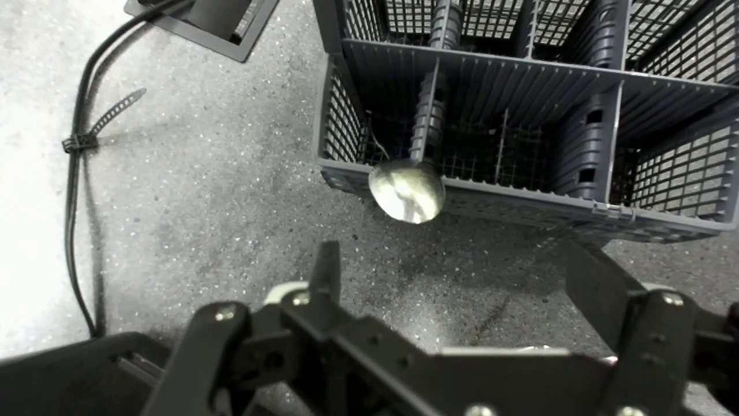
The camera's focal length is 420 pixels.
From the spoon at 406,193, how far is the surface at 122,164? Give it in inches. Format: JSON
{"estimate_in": 12.0}
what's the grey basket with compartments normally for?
Holding cutlery in a dishwasher
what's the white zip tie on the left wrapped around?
A cable, but the tie is black
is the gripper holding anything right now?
No, nothing
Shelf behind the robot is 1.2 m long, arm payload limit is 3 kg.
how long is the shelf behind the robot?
1.2 m
